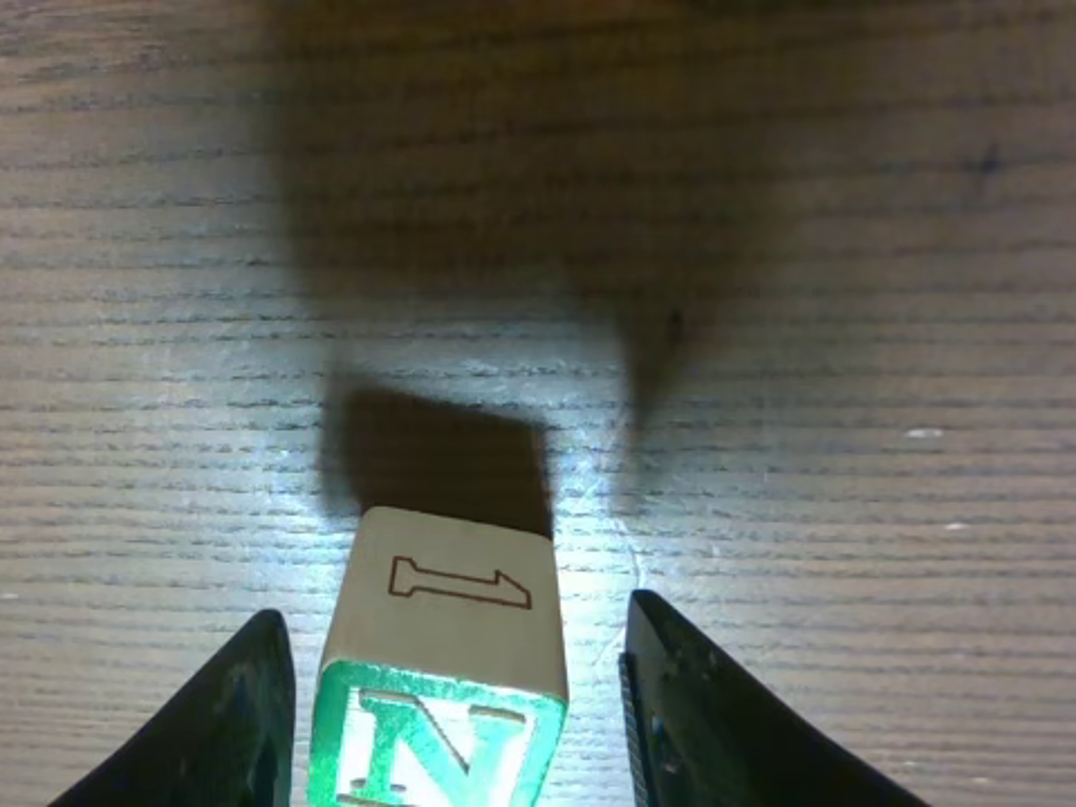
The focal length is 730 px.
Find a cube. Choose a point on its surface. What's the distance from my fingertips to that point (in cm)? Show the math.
Where the fingertips would meet: at (439, 667), depth: about 9.5 cm
Cube: at (440, 705), depth: about 8.6 cm
Forward = object depth - fingertip depth = 8.6 - 9.5 = -0.9 cm
Right of the fingertips: about 0.0 cm
Down from the fingertips: about 0.1 cm
Straight-line distance = sqrt(forward^2 + right^2 + down^2) = sqrt((-0.9)^2 + 0.0^2 + 0.1^2) = 0.9 cm
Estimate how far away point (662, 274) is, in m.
0.091
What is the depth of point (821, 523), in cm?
10.6
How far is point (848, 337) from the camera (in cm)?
9.3
